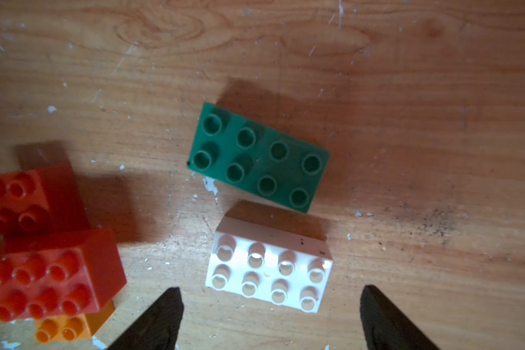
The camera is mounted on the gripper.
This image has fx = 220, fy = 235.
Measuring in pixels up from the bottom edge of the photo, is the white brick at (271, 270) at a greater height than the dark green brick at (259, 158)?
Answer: no
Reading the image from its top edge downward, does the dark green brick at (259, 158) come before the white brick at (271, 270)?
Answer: yes
